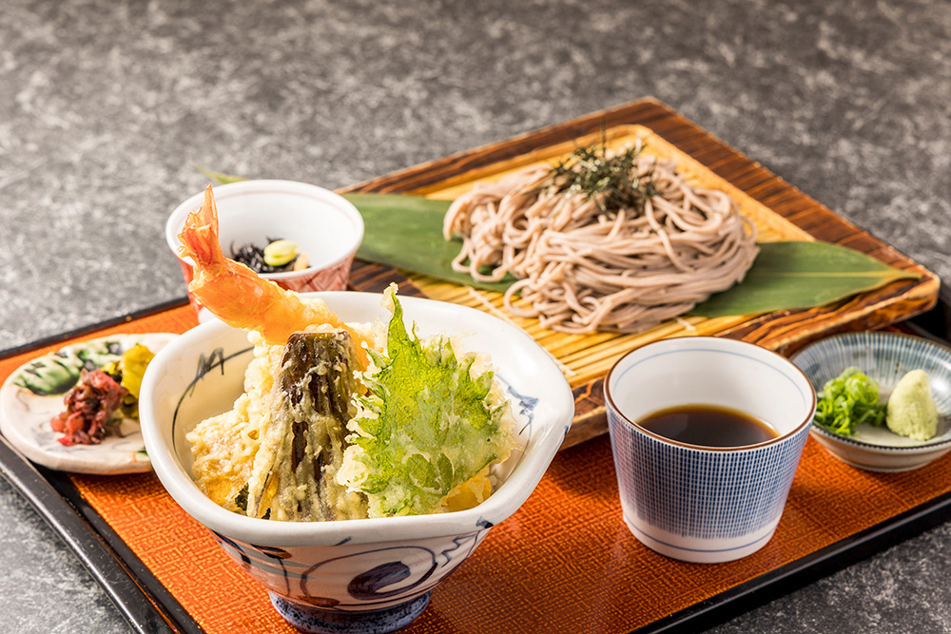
Give an estimate of the overall length of the cold soba noodle. Use cm. Format: JSON
Answer:
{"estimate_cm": 15.4}
closest to cam between the cold soba noodle and the ceramic rim of cup located at (706,447)? Format: JSON
Answer:
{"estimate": "ceramic rim of cup"}
Find the true width of the small ceramic cup located at (695,473). Use cm. Format: JSON
Answer:
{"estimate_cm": 7.5}
How far off is the small ceramic cup located at (695,473) from whoever took this picture, in cm? Format: JSON
Answer:
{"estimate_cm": 61.3}
